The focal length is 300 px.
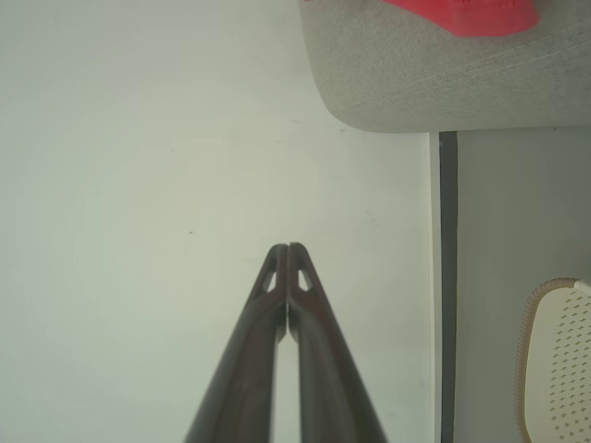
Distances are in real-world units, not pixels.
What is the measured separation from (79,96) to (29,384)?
0.623 metres

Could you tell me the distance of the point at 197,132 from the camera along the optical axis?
58.3cm

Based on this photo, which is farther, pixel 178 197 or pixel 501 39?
pixel 178 197

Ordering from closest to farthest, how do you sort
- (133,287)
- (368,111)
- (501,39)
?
(501,39), (368,111), (133,287)

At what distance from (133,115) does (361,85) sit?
1.475 ft

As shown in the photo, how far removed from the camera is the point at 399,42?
211 mm

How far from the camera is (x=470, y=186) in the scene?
598 mm

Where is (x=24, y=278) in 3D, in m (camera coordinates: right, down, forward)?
(-0.543, 0.113, 0.582)

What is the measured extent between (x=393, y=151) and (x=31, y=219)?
73.2 centimetres

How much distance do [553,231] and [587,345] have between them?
168 mm

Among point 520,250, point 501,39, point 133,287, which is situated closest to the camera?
point 501,39

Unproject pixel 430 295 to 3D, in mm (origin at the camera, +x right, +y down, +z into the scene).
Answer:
(335, 182, 727)

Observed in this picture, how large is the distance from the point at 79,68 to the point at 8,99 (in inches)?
5.39

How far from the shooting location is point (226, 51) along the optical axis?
22.25 inches

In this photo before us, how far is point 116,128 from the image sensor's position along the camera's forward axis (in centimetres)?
55.7

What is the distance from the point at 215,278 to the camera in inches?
25.13

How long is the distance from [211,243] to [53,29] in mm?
450

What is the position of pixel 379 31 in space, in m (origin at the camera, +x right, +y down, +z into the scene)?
(0.062, -0.140, 0.228)

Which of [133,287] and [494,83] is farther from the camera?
[133,287]

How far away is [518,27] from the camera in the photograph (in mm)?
133

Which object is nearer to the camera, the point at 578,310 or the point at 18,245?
the point at 578,310

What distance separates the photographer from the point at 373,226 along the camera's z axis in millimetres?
673

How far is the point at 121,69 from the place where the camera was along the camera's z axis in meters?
0.541
